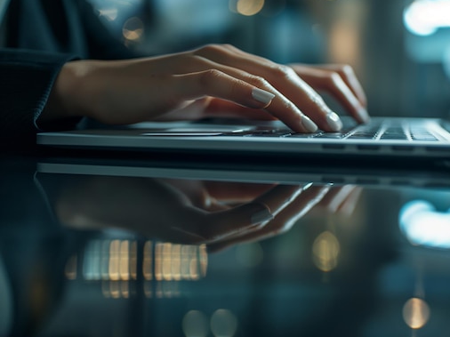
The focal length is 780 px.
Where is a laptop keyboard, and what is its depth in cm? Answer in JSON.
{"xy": [355, 133], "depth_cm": 37.8}
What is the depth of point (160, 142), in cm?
33.8
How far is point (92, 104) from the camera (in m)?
0.397
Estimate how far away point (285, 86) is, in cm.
40.5
